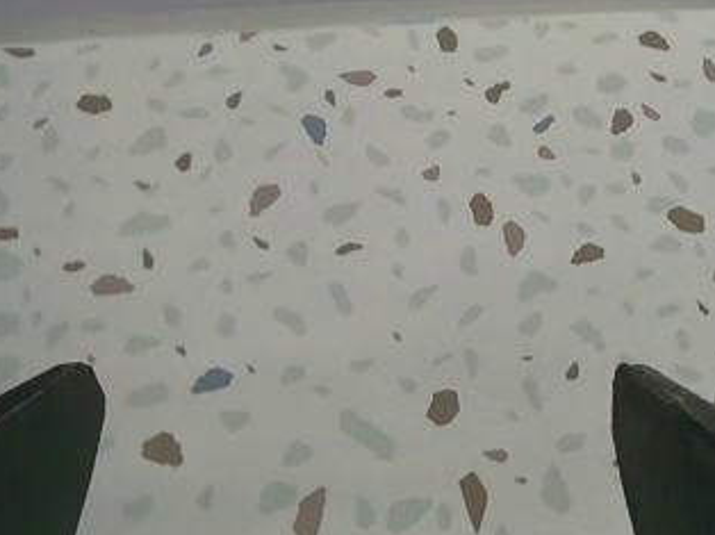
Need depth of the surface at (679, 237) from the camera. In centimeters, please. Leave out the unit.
46.8
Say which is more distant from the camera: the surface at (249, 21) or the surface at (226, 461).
surface at (249, 21)
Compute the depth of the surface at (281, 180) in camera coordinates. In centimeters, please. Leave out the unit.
47.7
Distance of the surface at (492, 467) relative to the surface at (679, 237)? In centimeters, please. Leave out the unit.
16.5
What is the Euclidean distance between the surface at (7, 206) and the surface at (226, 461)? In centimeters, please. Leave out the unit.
17.9
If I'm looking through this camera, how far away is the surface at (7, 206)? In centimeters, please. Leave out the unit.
46.3
